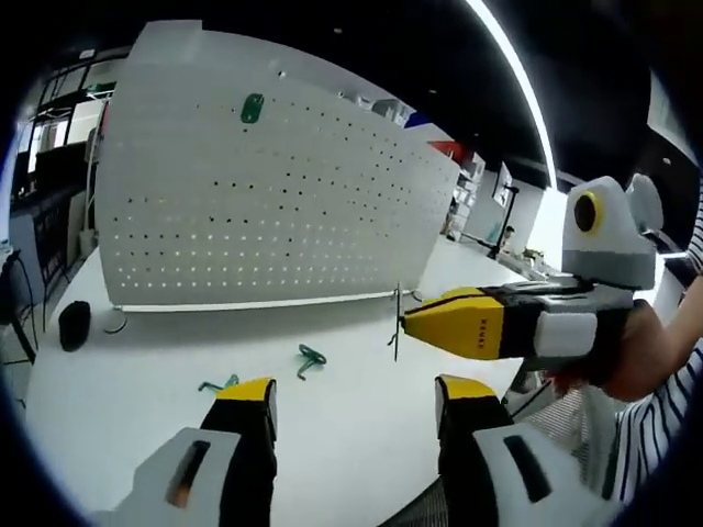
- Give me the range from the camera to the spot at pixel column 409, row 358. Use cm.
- 37 cm.
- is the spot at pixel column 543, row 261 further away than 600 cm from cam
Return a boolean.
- False
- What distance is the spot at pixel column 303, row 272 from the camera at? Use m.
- 0.41 m.
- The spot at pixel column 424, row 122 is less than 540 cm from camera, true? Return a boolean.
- True
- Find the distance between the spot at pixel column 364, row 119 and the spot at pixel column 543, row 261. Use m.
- 4.21 m.
